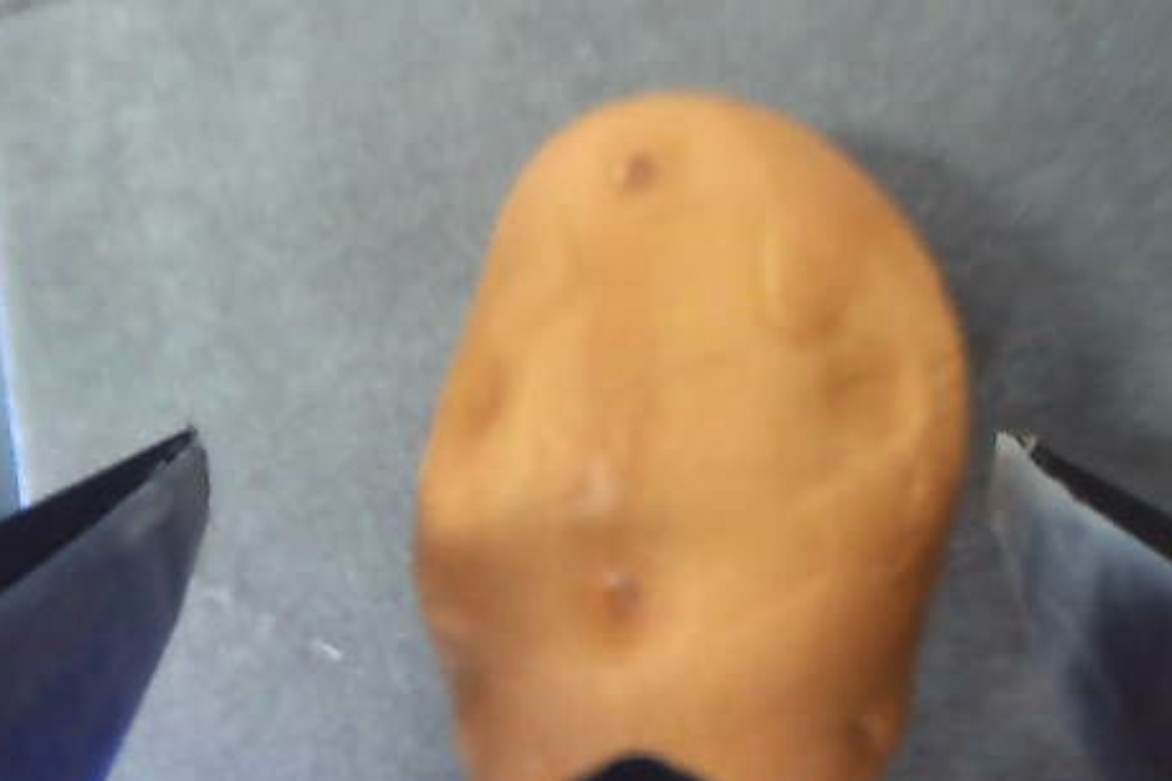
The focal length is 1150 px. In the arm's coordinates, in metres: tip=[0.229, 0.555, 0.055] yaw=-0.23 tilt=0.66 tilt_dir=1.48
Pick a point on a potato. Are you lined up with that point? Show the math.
Potato: at (690, 450)
Where the gripper would land if lowered straight down: (622, 463)
Gap right in the image ≈ 0.008 m
Gap up in the image ≈ 0.000 m
Image right, in the arm's axes = (cos(yaw), sin(yaw)) = (cos(-0.23), sin(-0.23)) = (0.974, -0.228)
Image up, in the arm's axes = (-sin(yaw), cos(yaw)) = (0.228, 0.974)
Move = gap right × image right + gap up × image up = 0.008 × (0.974, -0.228) + 0.000 × (0.228, 0.974) = (0.008, -0.002) m
Target = tip + move = (0.229, 0.555) + (0.008, -0.002) = (0.237, 0.553) m
Distance to move = √(0.008² + (-0.002)²) = 0.008 m
Lined up (within 0.02 m)? 0.008 < 0.02, so yes
